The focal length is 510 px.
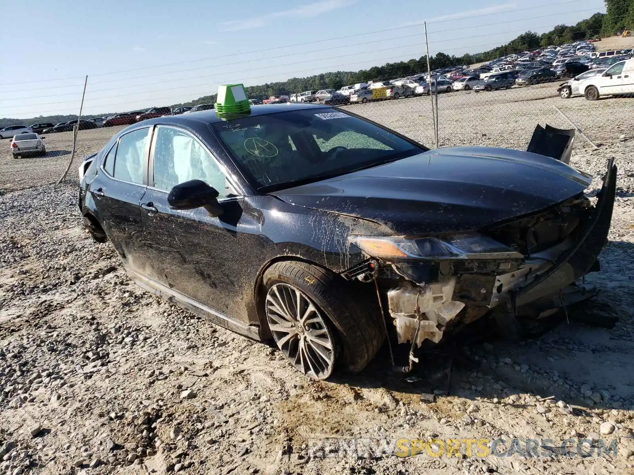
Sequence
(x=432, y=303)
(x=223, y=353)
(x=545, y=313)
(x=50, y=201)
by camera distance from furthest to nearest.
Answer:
(x=50, y=201) → (x=223, y=353) → (x=545, y=313) → (x=432, y=303)

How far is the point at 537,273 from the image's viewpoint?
2.74m

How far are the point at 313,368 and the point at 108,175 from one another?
9.79 ft

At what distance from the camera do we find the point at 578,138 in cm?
1052

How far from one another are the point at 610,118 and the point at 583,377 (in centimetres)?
1272

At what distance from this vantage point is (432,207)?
8.65 feet

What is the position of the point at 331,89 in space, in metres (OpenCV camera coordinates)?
(1.04, -10.92, 37.47)

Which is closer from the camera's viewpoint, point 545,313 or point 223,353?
point 545,313

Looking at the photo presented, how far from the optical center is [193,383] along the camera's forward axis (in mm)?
3398

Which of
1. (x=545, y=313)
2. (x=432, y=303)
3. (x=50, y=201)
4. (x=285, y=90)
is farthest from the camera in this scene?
(x=285, y=90)

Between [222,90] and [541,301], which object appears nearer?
[541,301]

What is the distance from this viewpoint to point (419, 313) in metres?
2.56

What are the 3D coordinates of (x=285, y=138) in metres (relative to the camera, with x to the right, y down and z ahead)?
(-0.23, -0.74, 3.81)

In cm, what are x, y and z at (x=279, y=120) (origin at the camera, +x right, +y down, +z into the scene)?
(-30, -93, 403)

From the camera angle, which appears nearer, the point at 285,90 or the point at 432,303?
the point at 432,303

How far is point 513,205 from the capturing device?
8.74 ft

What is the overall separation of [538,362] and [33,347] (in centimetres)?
391

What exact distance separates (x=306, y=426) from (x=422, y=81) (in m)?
42.4

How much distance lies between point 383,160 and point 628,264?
7.37 ft

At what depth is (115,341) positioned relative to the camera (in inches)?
165

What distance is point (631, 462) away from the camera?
223 centimetres

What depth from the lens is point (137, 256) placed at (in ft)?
14.9

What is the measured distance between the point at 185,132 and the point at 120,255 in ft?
5.75
